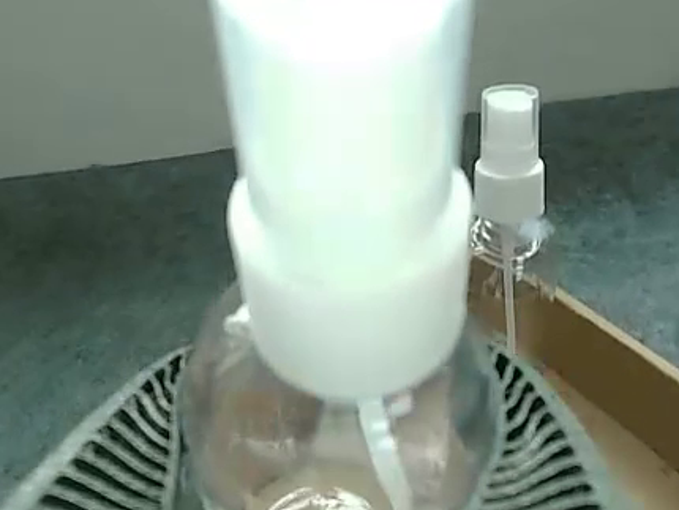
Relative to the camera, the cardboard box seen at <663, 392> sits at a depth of 28 cm.
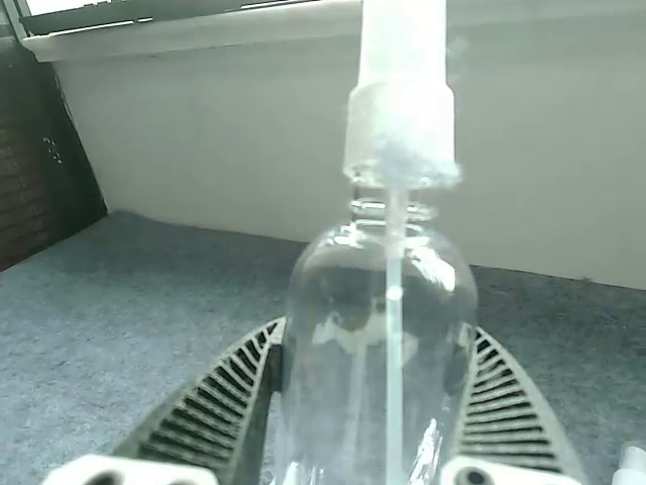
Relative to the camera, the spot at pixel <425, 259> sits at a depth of 9 cm.
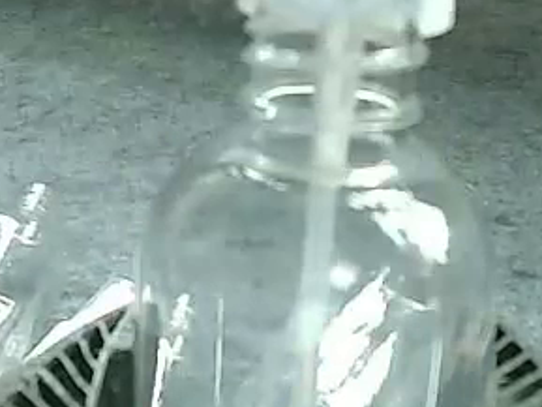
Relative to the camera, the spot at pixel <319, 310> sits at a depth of 10 cm.
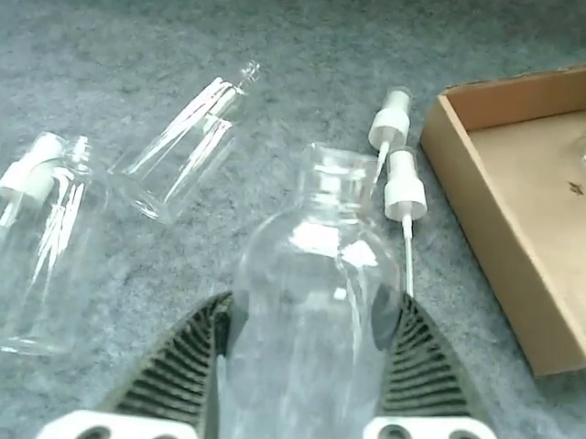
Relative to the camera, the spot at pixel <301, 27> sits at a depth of 32 cm.
